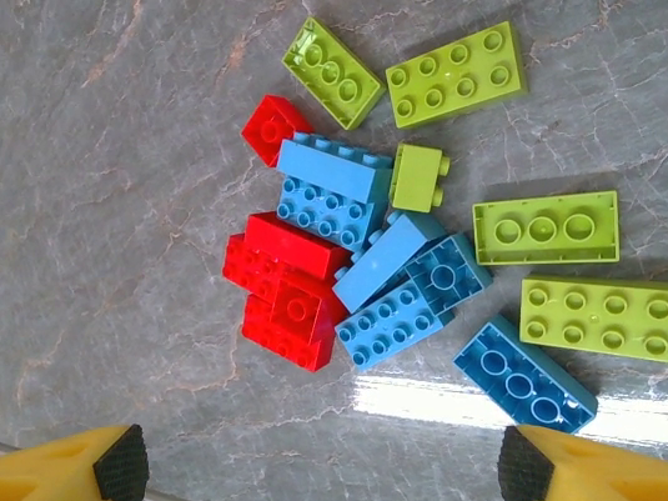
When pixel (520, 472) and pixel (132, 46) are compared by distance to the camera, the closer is pixel (520, 472).
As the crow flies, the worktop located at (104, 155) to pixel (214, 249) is 0.151m.
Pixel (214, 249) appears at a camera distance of 0.373m.
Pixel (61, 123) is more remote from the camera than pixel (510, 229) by 0.210m.
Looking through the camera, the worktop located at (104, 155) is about 0.429m away.
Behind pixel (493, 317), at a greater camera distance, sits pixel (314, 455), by 0.098m.
